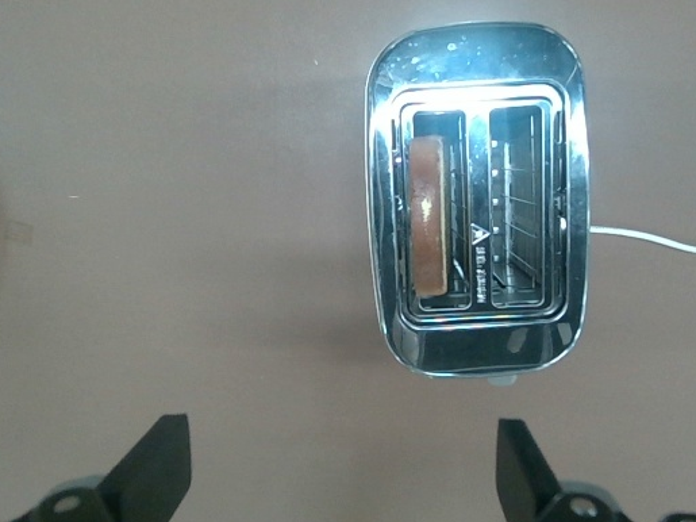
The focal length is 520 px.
Relative to the camera, the toaster seen at (477,196) sits at a depth of 356 mm.
The direct distance between the toaster seen at (477,196) and the bread seen at (427,214) works out to 54 mm.
From the viewpoint of this photo, the bread seen at (427,214) is 323 mm away.
The distance from the camera to point (168,142) is 549 mm.
The 3D distance between point (504,290) and point (630,376) comes to 264 mm.
In this image, the depth of point (35,250) is roughly 583 mm.
From the camera, point (504,290) is more distant than point (426,272) by 71 mm.
